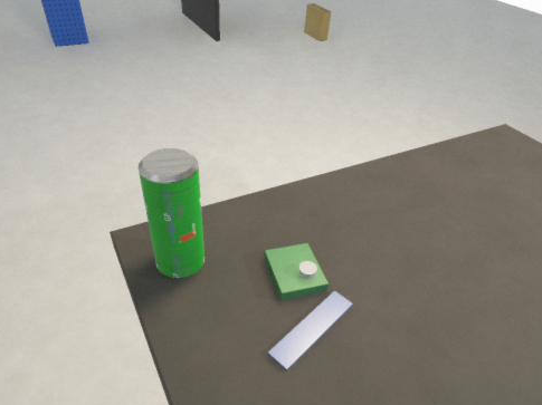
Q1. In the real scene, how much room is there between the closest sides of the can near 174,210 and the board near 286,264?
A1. 2.6 inches

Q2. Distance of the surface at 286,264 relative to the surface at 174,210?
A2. 5.5 inches

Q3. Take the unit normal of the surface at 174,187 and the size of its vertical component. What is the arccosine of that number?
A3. 90°

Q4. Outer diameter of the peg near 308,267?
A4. 0.8 inches

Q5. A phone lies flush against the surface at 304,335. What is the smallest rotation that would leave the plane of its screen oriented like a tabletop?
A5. 0°

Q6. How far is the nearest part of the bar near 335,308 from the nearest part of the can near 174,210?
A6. 4.7 inches

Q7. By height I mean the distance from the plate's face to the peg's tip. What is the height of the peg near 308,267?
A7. 0.3 inches

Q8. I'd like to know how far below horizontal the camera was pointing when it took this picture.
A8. 39°

